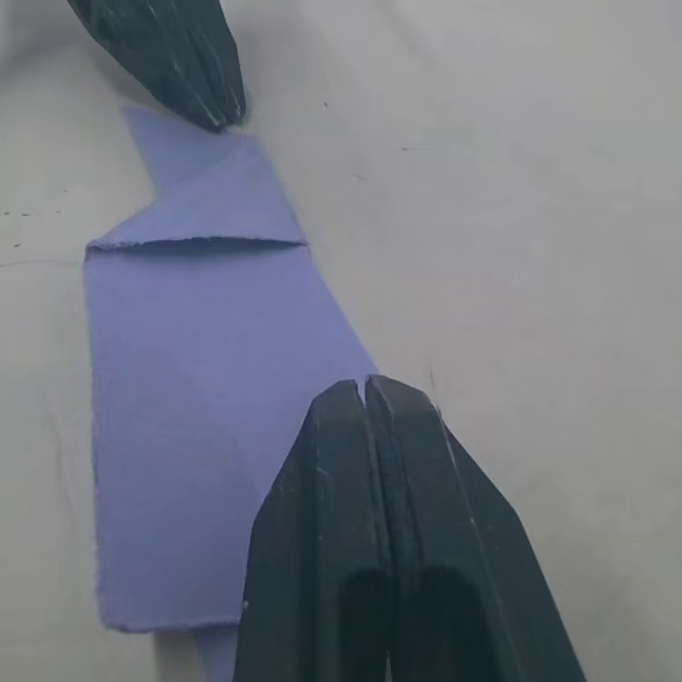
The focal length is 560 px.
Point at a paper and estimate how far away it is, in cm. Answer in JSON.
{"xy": [220, 333], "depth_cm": 11.3}
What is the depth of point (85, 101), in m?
0.159
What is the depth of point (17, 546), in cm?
8.9
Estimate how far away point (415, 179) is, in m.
0.145
